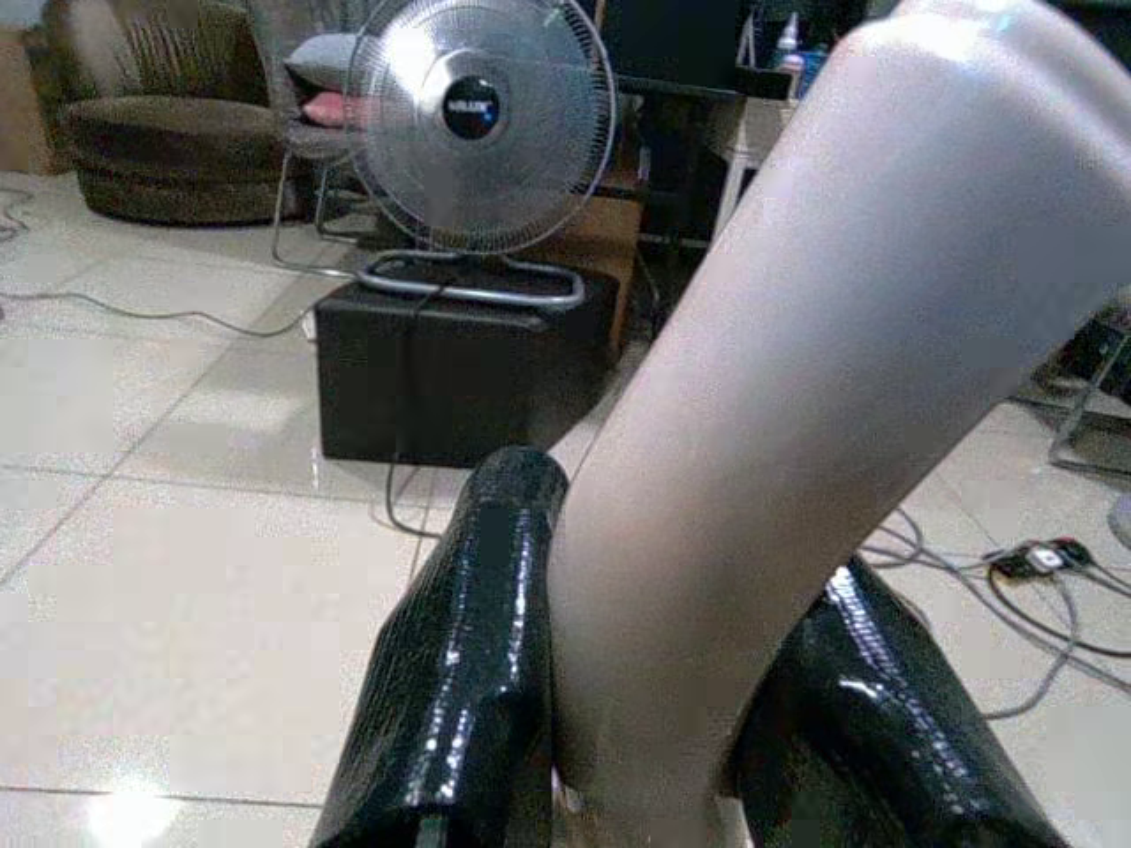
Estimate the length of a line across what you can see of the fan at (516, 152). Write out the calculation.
Real size ≈ 39.0 cm
Edges: (354, 152), (608, 152)
Size in pixels = 608 - 354 = 254 px
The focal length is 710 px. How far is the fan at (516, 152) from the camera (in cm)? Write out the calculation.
Depth = focal length × real size / size in pixels = 710 × 39.0 / 254 = 109.0 cm
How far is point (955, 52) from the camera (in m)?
0.060
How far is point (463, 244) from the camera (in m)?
1.173
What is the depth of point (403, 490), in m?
1.159
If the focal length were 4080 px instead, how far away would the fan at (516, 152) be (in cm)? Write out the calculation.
Depth = focal length × real size / size in pixels = 4080 × 39.0 / 254 = 626.5 cm
